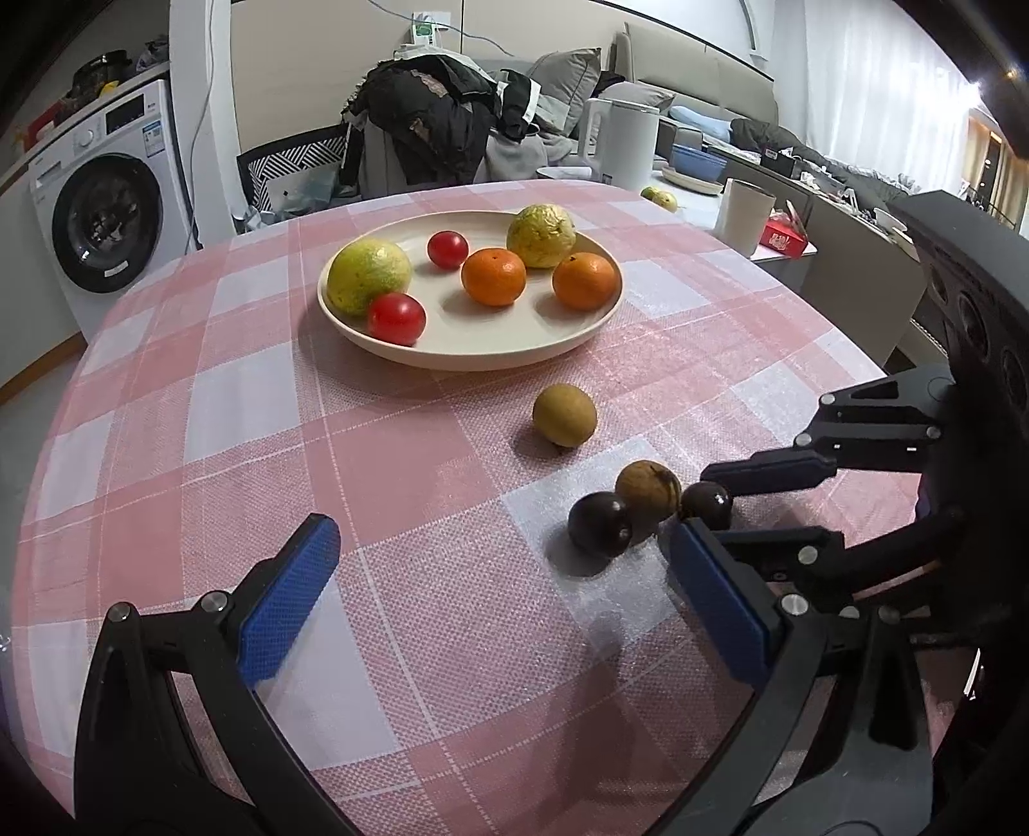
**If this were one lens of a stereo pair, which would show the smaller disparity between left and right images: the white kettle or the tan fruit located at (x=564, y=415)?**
the white kettle

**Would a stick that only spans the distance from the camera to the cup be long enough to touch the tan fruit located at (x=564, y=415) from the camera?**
yes

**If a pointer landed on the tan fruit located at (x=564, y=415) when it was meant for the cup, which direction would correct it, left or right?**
right

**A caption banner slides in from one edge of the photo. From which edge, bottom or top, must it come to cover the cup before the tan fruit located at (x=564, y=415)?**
top

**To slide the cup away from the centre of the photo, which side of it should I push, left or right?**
left

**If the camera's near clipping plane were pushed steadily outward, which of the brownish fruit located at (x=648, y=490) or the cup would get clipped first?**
the brownish fruit

